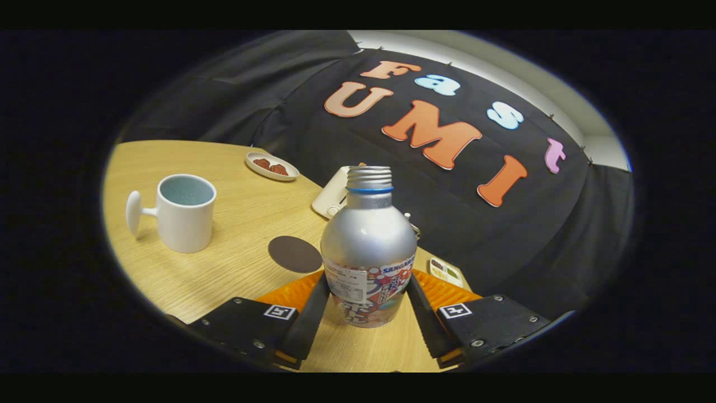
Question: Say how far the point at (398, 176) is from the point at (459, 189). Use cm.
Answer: 29.1 centimetres

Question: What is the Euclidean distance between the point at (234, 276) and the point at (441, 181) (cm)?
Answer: 81.5 centimetres

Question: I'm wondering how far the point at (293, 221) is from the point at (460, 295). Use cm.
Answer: 36.7 centimetres

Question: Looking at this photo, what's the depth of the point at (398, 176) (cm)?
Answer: 80.7 centimetres

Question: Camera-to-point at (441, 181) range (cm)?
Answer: 76.2 centimetres

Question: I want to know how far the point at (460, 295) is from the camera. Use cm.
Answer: 9.3 centimetres

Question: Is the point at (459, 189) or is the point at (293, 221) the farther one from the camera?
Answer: The point at (459, 189)

